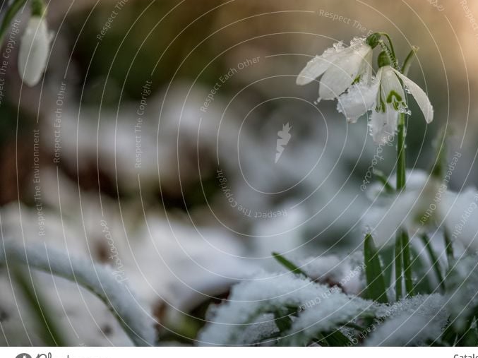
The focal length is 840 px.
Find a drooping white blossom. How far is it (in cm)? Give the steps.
Position in the image: (383, 102)
Endpoints: (337, 107), (427, 96)
Apparent size = √((427 - 337)² + (107 - 96)²) = 91 px
Physical size ≈ 2.2 cm
Distance from the camera = focal length · physical size / apparent size = 840 · 2.2 / 91 = 20.3 cm
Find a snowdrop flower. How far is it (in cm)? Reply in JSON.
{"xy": [432, 214], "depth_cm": 22.6}
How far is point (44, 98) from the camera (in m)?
0.219
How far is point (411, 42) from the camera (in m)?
0.227
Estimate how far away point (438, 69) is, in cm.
22.7
